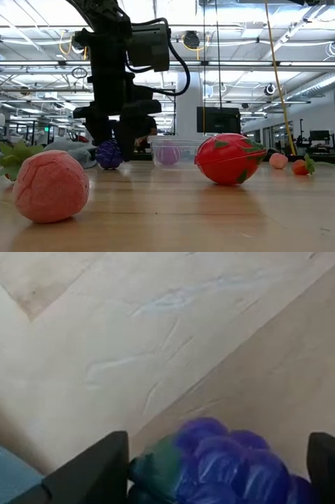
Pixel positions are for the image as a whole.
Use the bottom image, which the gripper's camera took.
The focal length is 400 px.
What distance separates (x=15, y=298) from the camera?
0.412 feet

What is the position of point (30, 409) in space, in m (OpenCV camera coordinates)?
(-0.043, 0.010, 0.129)

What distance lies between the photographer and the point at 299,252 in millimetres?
115

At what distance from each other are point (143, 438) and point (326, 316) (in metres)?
0.066

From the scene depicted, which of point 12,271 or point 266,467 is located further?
point 12,271

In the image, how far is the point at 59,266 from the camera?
0.403 feet

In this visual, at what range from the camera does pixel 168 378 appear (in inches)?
4.86

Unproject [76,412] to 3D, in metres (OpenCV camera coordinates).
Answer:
(-0.028, 0.011, 0.128)

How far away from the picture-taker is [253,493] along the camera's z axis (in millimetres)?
82

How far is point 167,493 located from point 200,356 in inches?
1.93

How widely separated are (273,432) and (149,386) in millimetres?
41

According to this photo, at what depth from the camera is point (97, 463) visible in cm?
8.5

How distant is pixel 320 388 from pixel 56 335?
82 mm

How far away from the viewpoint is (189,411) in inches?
4.87

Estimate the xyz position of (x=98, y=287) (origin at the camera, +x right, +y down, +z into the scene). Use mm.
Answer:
(-20, -27, 122)

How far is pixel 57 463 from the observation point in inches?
5.14

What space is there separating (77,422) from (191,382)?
0.038 meters

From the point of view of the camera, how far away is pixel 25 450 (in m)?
0.131

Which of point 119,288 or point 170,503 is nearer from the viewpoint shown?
point 170,503

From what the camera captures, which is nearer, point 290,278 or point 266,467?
point 266,467
